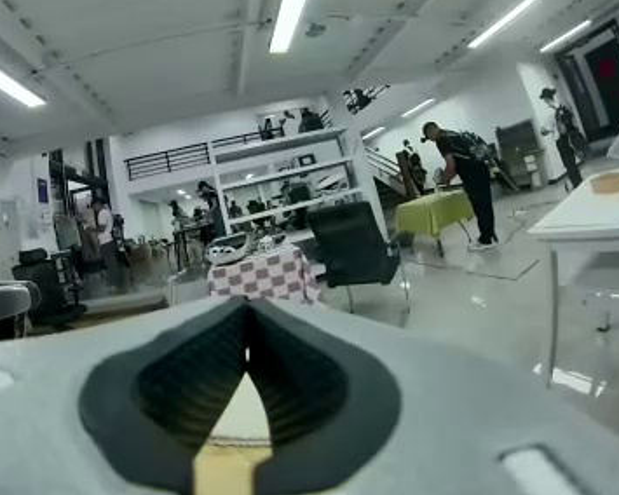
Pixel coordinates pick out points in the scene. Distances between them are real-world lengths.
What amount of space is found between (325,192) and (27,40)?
3.513 m

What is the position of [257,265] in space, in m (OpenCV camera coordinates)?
(-0.327, 0.124, 1.704)

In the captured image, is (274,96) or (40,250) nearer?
(40,250)

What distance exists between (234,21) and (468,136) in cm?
279.7

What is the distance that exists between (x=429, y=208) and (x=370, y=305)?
1.327m

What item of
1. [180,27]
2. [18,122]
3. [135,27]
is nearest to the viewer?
[135,27]

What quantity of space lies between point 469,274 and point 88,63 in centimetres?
430.2

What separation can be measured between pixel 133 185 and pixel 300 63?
3468 mm

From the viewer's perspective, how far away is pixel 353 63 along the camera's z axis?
3.506m

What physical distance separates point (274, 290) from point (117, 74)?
2.808 meters

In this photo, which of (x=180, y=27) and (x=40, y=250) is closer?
(x=180, y=27)

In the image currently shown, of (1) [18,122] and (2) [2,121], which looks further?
(1) [18,122]

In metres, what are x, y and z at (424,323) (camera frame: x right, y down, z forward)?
(0.837, 0.569, 1.995)

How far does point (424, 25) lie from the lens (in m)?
2.758

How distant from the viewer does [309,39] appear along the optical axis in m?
2.521

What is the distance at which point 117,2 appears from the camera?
106.6 cm

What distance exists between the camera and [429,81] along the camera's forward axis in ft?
13.824

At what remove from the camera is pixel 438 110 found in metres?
4.766

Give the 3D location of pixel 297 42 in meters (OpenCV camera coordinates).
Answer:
(-0.032, -2.395, 2.535)

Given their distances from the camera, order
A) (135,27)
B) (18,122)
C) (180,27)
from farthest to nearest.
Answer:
(18,122) → (180,27) → (135,27)

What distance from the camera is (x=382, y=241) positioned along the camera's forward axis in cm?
182.0

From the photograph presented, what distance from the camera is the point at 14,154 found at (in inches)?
89.46

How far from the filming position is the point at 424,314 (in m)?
2.113
